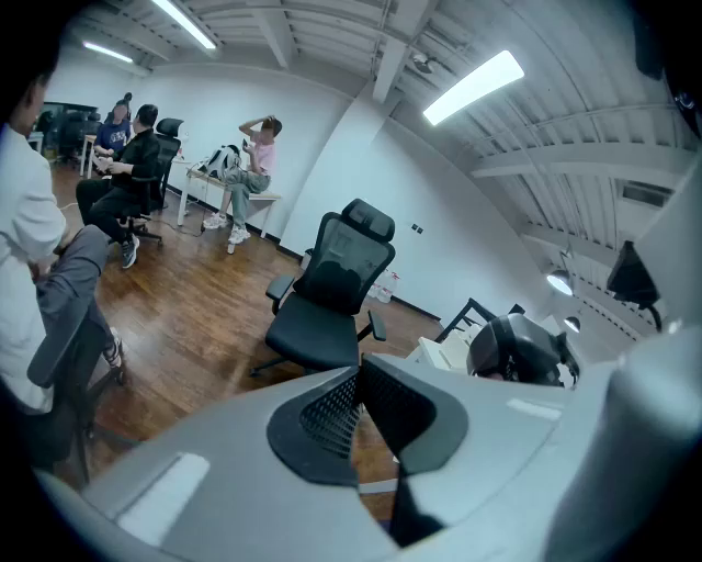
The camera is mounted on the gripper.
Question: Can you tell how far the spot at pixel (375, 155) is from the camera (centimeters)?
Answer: Estimated at 234.1 centimeters.

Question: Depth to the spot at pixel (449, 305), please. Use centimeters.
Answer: It's 339.1 centimeters away.

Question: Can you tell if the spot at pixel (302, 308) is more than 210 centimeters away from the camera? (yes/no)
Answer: No

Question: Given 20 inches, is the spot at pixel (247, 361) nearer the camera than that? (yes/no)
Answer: No

